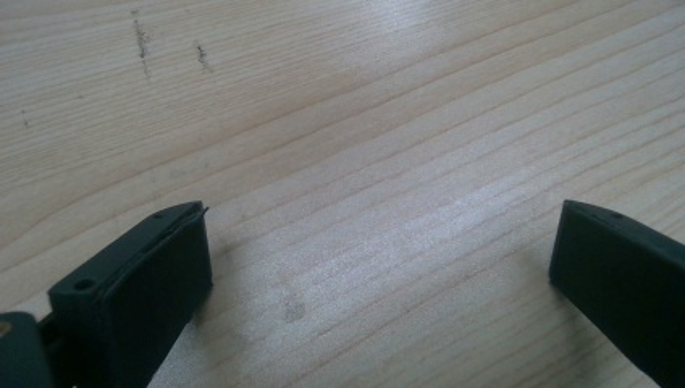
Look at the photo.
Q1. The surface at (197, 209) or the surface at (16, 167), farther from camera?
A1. The surface at (16, 167).

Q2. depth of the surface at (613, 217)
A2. 7.3 cm.

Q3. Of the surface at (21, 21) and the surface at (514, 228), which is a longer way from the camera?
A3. The surface at (21, 21).

